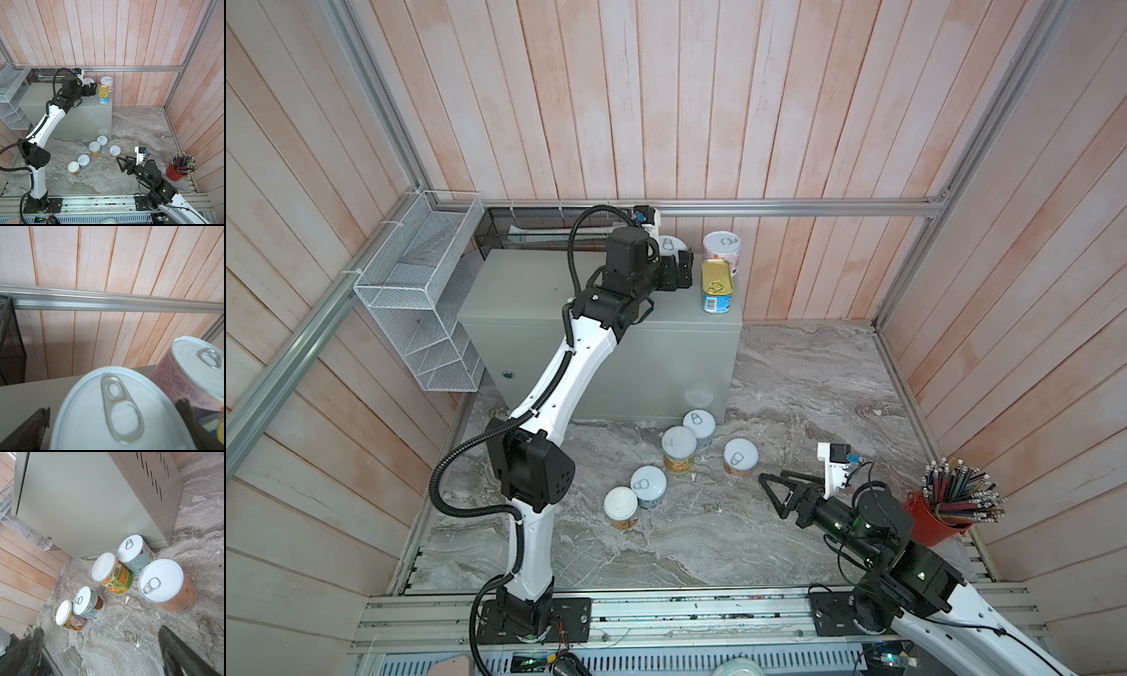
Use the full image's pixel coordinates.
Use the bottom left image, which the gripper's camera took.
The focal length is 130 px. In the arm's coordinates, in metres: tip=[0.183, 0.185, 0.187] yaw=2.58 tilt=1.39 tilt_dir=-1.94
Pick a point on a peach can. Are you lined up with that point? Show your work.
Peach can: at (161, 580)
Where the gripper would land if it went straight down: (185, 668)
Error right in the image ~ 0.033 m (measured parallel to the ground, though from here the point appears left of the landing spot)
Error up in the image ~ 0.098 m
Image right, in the arm's axes = (cos(yaw), sin(yaw)) = (cos(2.58), sin(2.58)) = (-0.846, 0.533)
Image up, in the arm's axes = (-sin(yaw), cos(yaw)) = (-0.533, -0.846)
Move = error right * image right + error up * image up = 0.033 * (-0.846, 0.533) + 0.098 * (-0.533, -0.846) = (-0.080, -0.065) m
New position = tip + move = (0.183, 0.185) + (-0.080, -0.065) = (0.103, 0.120) m
Length of the move = sqrt((-0.080)**2 + (-0.065)**2) = 0.103 m
Lined up (within 0.02 m)? 0.103 >= 0.02, so no
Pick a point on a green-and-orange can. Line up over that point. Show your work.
Green-and-orange can: at (105, 568)
Where the gripper would land if it went straight down: (185, 668)
Error right in the image ~ -0.064 m
Error up in the image ~ 0.173 m
Image right, in the arm's axes = (cos(yaw), sin(yaw)) = (cos(2.58), sin(2.58)) = (-0.846, 0.533)
Image up, in the arm's axes = (-sin(yaw), cos(yaw)) = (-0.533, -0.846)
Move = error right * image right + error up * image up = -0.064 * (-0.846, 0.533) + 0.173 * (-0.533, -0.846) = (-0.038, -0.180) m
New position = tip + move = (0.183, 0.185) + (-0.038, -0.180) = (0.145, 0.005) m
Length of the move = sqrt((-0.038)**2 + (-0.180)**2) = 0.184 m
Lined up before moving (within 0.02 m)? 0.184 >= 0.02, so no
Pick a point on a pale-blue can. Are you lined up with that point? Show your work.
Pale-blue can: at (84, 601)
Where the gripper would land if it went straight down: (185, 668)
Error right in the image ~ -0.166 m
Error up in the image ~ 0.145 m
Image right, in the arm's axes = (cos(yaw), sin(yaw)) = (cos(2.58), sin(2.58)) = (-0.846, 0.533)
Image up, in the arm's axes = (-sin(yaw), cos(yaw)) = (-0.533, -0.846)
Move = error right * image right + error up * image up = -0.166 * (-0.846, 0.533) + 0.145 * (-0.533, -0.846) = (0.063, -0.211) m
New position = tip + move = (0.183, 0.185) + (0.063, -0.211) = (0.246, -0.026) m
Length of the move = sqrt(0.063**2 + (-0.211)**2) = 0.220 m
Lined up (within 0.02 m)? 0.220 >= 0.02, so no
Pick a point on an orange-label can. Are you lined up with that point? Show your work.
Orange-label can: at (64, 613)
Where the gripper would land if it went straight down: (185, 668)
Error right in the image ~ -0.228 m
Error up in the image ~ 0.133 m
Image right, in the arm's axes = (cos(yaw), sin(yaw)) = (cos(2.58), sin(2.58)) = (-0.846, 0.533)
Image up, in the arm's axes = (-sin(yaw), cos(yaw)) = (-0.533, -0.846)
Move = error right * image right + error up * image up = -0.228 * (-0.846, 0.533) + 0.133 * (-0.533, -0.846) = (0.122, -0.234) m
New position = tip + move = (0.183, 0.185) + (0.122, -0.234) = (0.305, -0.049) m
Length of the move = sqrt(0.122**2 + (-0.234)**2) = 0.264 m
Lined up (within 0.02 m)? 0.264 >= 0.02, so no
